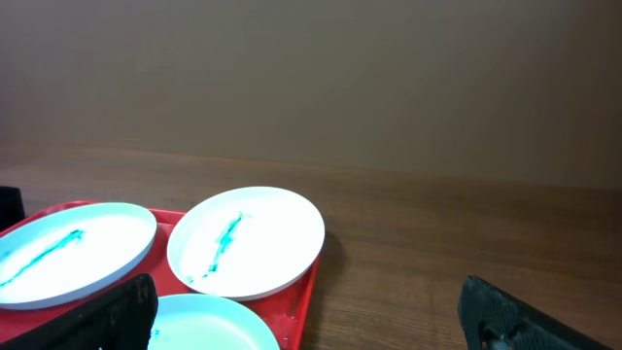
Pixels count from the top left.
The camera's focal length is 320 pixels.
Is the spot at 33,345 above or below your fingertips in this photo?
below

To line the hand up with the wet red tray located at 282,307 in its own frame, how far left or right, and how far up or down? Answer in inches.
1.0 inches left, 7.0 inches down

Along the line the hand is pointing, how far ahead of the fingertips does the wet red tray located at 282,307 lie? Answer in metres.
~0.155 metres

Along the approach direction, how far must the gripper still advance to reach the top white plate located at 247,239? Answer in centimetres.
~25.0 centimetres

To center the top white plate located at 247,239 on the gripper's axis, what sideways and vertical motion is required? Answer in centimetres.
7.7 centimetres left, 16.6 centimetres down

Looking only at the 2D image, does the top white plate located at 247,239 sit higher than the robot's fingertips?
yes

